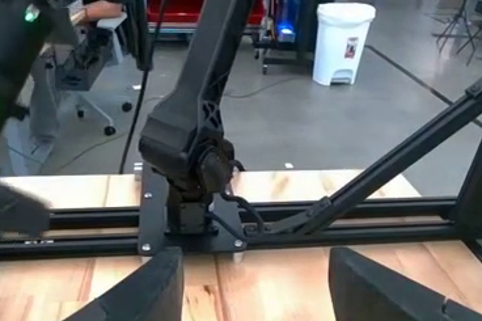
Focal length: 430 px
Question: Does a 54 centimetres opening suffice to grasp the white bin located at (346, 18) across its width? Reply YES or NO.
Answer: YES

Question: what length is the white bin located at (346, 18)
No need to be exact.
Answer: 61 centimetres

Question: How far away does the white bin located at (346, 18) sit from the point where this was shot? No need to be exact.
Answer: 326 centimetres

